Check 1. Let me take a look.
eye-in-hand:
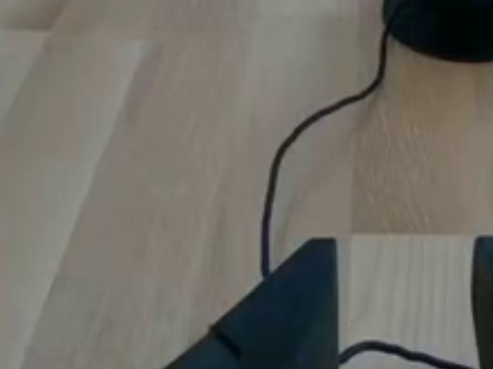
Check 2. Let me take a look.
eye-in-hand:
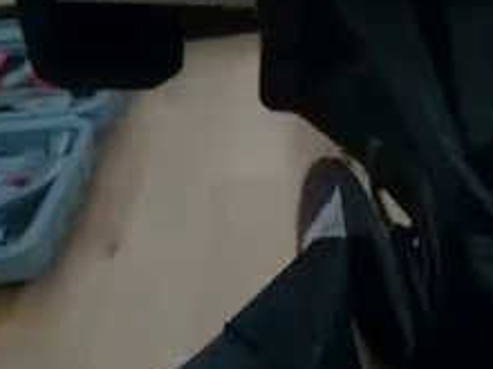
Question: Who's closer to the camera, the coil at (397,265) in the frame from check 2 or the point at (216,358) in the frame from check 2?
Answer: the point at (216,358) in the frame from check 2

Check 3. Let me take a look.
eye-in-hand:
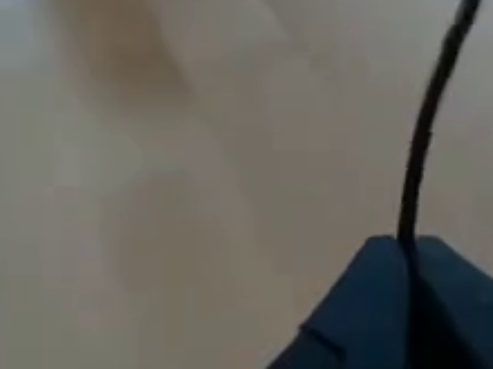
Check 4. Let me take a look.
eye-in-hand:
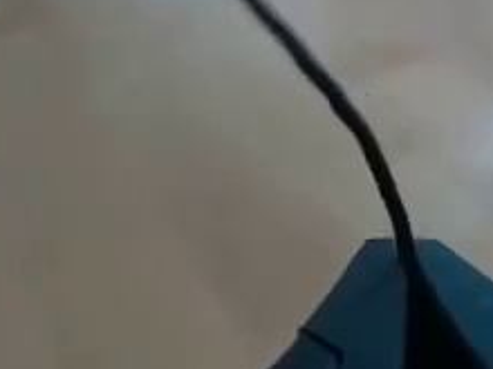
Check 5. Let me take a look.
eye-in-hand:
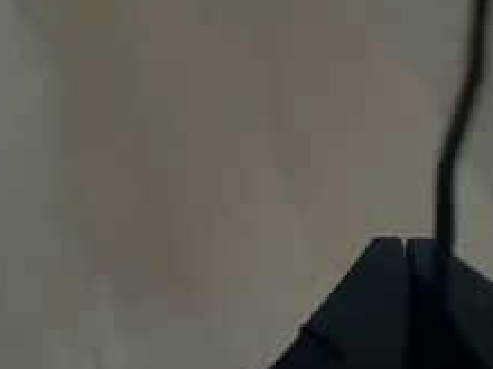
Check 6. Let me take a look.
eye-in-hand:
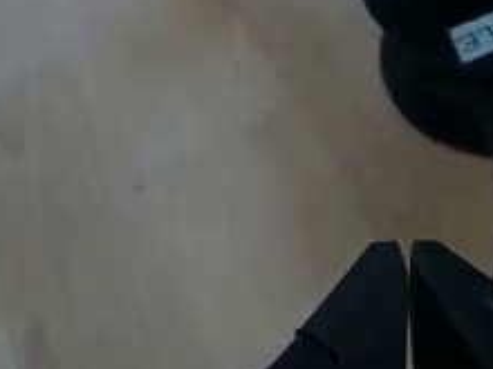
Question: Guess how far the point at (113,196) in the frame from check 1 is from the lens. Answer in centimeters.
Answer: 24.9 cm

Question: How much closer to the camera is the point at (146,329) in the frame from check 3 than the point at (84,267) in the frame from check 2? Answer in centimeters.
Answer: 17.5 cm

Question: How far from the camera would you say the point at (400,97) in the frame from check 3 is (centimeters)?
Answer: 25.2 cm

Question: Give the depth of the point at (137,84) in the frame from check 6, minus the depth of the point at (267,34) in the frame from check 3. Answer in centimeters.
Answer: -8.0 cm

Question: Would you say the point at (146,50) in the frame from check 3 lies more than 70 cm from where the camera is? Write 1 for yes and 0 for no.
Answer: 0

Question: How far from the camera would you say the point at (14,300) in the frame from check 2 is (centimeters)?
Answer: 36.5 cm

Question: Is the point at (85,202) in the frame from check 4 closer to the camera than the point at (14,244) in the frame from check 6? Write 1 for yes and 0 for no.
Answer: 0

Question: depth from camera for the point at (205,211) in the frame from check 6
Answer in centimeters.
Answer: 18.4 cm

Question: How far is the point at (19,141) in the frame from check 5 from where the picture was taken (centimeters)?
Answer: 18.1 cm

